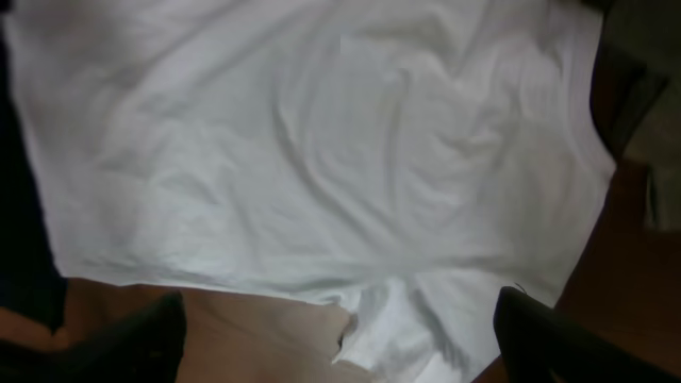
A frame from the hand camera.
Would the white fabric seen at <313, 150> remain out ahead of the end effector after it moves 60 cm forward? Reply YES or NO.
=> NO.
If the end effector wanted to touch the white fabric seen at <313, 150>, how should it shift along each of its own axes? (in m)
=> Left by 0.028 m, down by 0.046 m and forward by 0.287 m.
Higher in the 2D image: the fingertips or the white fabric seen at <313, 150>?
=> The white fabric seen at <313, 150>.
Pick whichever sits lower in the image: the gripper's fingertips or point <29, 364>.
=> Point <29, 364>.
